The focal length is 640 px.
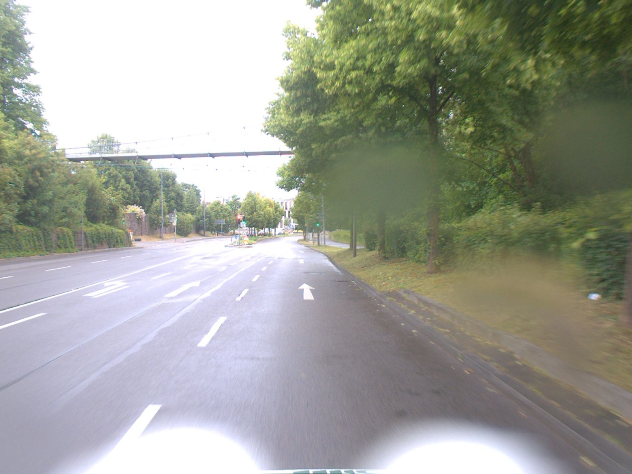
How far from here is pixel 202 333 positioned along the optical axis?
9925mm

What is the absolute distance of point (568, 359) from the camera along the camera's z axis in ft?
20.8

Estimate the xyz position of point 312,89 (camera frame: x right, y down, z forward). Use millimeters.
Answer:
(-87, -3576, 16150)

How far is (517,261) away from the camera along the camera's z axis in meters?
12.4

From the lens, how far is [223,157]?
154 ft

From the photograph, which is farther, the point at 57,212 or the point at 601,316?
the point at 57,212

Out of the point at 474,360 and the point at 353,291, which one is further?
the point at 353,291

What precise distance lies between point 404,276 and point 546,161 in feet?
41.4

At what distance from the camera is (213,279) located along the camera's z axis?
21537mm

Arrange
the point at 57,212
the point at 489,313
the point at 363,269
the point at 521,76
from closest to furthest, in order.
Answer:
the point at 489,313
the point at 521,76
the point at 363,269
the point at 57,212

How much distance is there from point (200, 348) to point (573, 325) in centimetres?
479

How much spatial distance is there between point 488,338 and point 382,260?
1780 cm

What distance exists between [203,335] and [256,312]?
330cm

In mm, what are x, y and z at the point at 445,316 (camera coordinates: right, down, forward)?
(2183, 1285, 10783)

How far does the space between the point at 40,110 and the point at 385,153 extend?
35.7 m

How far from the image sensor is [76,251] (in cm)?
3849

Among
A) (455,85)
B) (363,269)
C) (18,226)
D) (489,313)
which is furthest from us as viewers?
(18,226)

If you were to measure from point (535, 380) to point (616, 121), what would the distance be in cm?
1725

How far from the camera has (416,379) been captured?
7.03m

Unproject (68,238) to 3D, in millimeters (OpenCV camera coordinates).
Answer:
(-14909, 113, 38288)

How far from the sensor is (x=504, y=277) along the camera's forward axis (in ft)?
43.7

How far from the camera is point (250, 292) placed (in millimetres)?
17212

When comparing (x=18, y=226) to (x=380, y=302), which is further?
(x=18, y=226)
